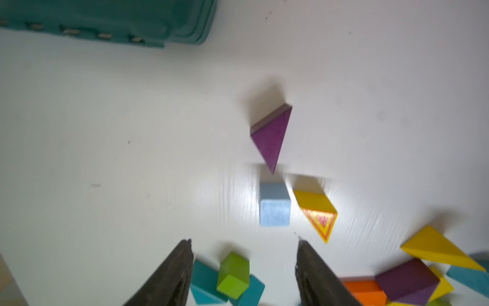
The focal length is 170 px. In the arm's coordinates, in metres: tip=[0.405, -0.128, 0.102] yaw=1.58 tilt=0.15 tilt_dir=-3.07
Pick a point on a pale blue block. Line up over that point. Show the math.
Pale blue block: pixel (274, 193)
Spot straight below the gripper: (244, 173)
Error right in the picture ≈ 0.030 m
Error up in the picture ≈ -0.012 m
Picture right, in the arm's axes = (cos(yaw), sin(yaw)) = (cos(1.58), sin(1.58)) = (-0.009, 1.000)
Picture up, in the arm's axes = (-sin(yaw), cos(yaw)) = (-1.000, -0.009)
Move = error right · picture right + error up · picture up = 0.030 · (-0.009, 1.000) + (-0.012) · (-1.000, -0.009) = (0.012, 0.030) m
Goal = tip + move = (0.405, -0.128) + (0.012, 0.030) = (0.417, -0.098) m
Distance to move = √(0.012² + 0.030²) = 0.032 m
Already lined up (within 0.02 m)? 0.032 ≥ 0.02, so no
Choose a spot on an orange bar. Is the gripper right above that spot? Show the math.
Orange bar: pixel (365, 290)
Spot straight below the gripper: (244, 173)
Error right in the picture ≈ 0.159 m
Error up in the picture ≈ -0.153 m
Picture right, in the arm's axes = (cos(yaw), sin(yaw)) = (cos(1.58), sin(1.58)) = (-0.009, 1.000)
Picture up, in the arm's axes = (-sin(yaw), cos(yaw)) = (-1.000, -0.009)
Move = error right · picture right + error up · picture up = 0.159 · (-0.009, 1.000) + (-0.153) · (-1.000, -0.009) = (0.152, 0.160) m
Goal = tip + move = (0.405, -0.128) + (0.152, 0.160) = (0.557, 0.032) m
Distance to move = √(0.152² + 0.160²) = 0.221 m
Lined up (within 0.02 m)? 0.221 ≥ 0.02, so no
